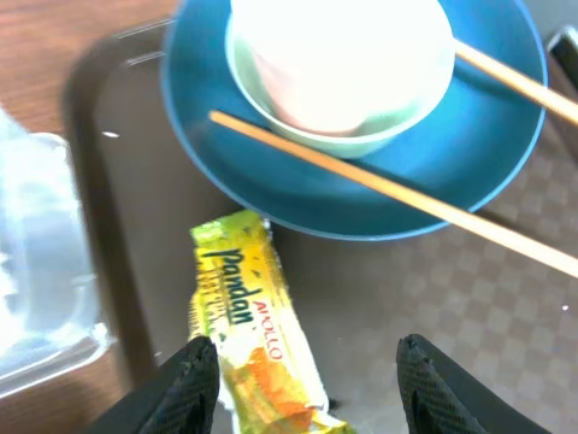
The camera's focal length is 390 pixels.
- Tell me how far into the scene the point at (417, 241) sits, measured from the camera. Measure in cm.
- 22.3 cm
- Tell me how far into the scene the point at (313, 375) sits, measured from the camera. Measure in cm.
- 19.6 cm
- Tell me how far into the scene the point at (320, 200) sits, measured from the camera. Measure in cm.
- 22.6 cm
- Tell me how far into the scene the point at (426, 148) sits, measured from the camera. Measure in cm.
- 23.6 cm
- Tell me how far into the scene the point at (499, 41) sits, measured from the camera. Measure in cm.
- 21.8 cm
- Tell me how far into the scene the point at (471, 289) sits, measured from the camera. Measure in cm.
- 21.5 cm
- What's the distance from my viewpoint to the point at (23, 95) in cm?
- 25.9 cm
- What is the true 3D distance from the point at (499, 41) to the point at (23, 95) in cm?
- 29.6 cm
